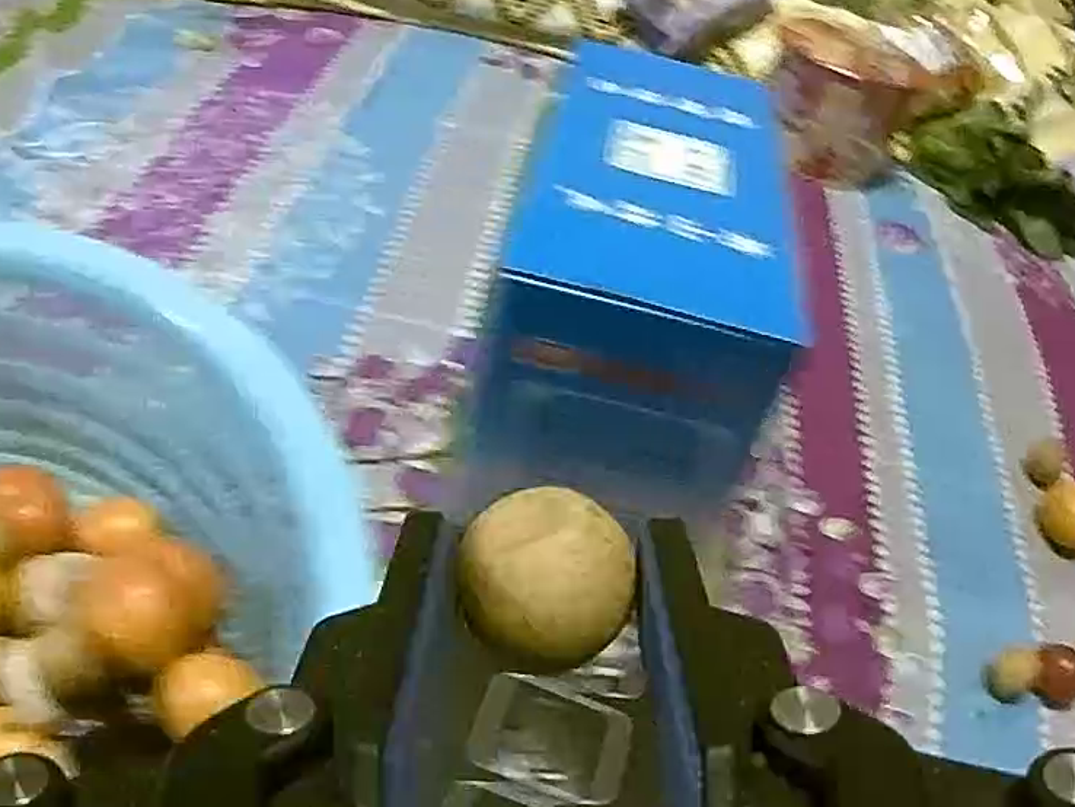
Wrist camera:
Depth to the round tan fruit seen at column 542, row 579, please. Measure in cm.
I'd say 11 cm.

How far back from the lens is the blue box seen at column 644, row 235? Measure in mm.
I'd estimate 245 mm.

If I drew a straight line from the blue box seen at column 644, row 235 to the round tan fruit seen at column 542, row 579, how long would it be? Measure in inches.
Around 6 in, point to point.

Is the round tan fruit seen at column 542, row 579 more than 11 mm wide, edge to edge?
Yes.

